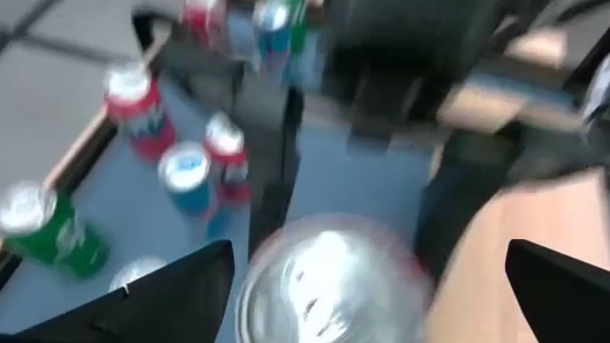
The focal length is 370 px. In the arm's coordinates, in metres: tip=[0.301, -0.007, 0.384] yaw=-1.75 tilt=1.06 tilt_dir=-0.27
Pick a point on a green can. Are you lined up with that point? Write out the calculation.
Green can: at (47, 235)
Going straight down, the gripper lands at: (362, 277)
Offset right in the image ≈ -0.263 m
Offset up in the image ≈ 0.147 m
Image right, in the arm's axes = (cos(yaw), sin(yaw)) = (cos(-1.75), sin(-1.75)) = (-0.178, -0.984)
Image up, in the arm's axes = (-sin(yaw), cos(yaw)) = (0.984, -0.178)
Move = offset right · image right + offset up · image up = -0.263 · (-0.178, -0.984) + 0.147 · (0.984, -0.178) = (0.191, 0.233) m
Target = tip + move = (0.301, -0.007) + (0.191, 0.233) = (0.492, 0.226) m
Length of the move = √(0.191² + 0.233²) = 0.301 m
Lined up (within 0.02 m)? 0.301 ≥ 0.02, so no
